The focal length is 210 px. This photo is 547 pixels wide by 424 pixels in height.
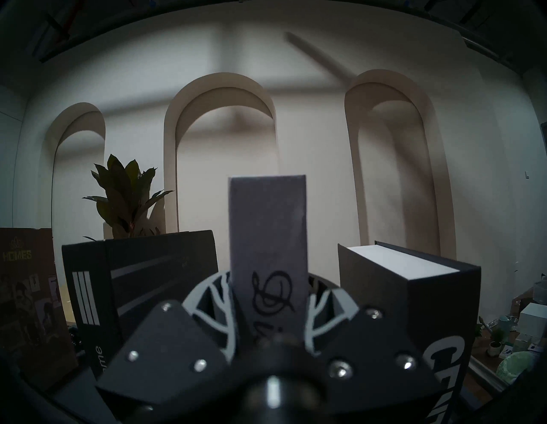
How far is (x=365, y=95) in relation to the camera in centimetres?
162.1

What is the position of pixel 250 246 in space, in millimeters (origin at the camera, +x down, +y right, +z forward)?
(15, -9, 90)

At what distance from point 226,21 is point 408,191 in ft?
6.645

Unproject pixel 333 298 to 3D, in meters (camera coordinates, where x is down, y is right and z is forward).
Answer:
(0.037, 0.027, 0.088)

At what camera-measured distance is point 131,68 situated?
4.677ft

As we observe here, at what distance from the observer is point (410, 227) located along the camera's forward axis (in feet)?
5.109

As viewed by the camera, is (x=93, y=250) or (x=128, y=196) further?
(x=128, y=196)

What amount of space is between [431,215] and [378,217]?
1.605 feet

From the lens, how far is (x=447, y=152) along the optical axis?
140.2cm

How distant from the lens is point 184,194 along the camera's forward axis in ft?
5.124

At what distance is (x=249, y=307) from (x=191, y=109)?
185.3 cm

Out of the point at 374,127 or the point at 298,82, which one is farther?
the point at 374,127

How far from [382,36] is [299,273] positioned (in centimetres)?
226.9

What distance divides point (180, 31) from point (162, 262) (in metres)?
2.126

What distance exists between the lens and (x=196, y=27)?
1.455m

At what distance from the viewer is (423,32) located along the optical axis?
148.8 centimetres

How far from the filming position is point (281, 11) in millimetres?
1471

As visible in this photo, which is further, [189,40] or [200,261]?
[189,40]

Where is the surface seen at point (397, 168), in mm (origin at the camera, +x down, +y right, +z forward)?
(-354, 1016, 1589)

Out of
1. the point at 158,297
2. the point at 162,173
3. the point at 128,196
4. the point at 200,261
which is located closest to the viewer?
the point at 158,297

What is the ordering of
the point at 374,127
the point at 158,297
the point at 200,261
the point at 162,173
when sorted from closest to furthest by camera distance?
the point at 158,297 → the point at 200,261 → the point at 162,173 → the point at 374,127

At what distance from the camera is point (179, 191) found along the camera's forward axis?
156.3 centimetres

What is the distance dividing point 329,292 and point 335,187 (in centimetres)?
136.9
